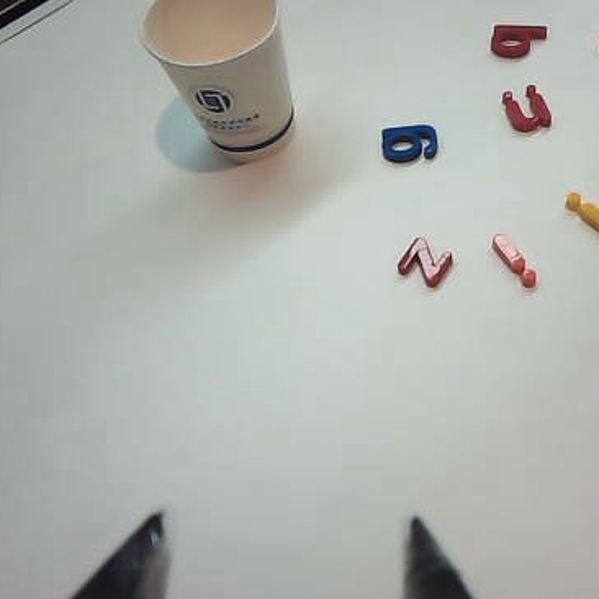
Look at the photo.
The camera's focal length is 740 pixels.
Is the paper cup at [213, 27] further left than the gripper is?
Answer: yes
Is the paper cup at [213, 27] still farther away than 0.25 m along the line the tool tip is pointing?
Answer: yes
